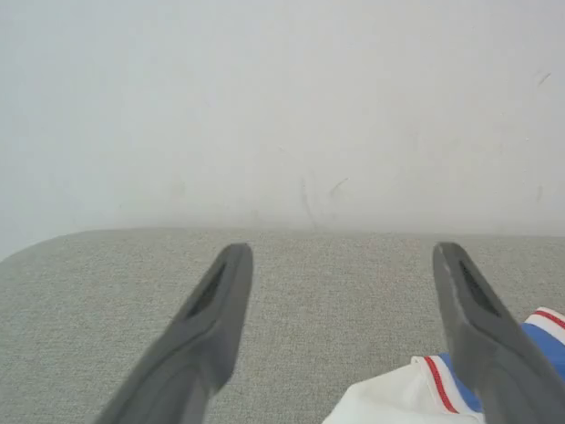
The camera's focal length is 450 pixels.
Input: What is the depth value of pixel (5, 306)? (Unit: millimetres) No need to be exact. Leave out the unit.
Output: 371
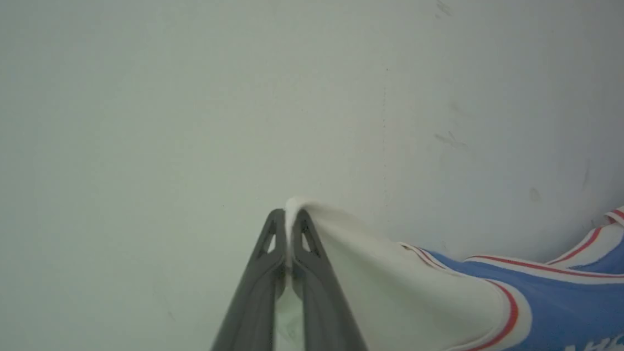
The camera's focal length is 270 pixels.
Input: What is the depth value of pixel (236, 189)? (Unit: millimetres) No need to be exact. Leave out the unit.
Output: 195
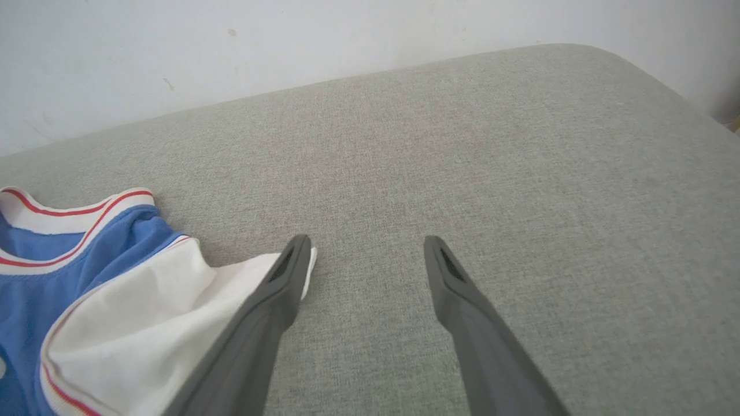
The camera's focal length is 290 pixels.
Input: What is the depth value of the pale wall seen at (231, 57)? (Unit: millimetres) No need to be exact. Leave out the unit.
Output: 404
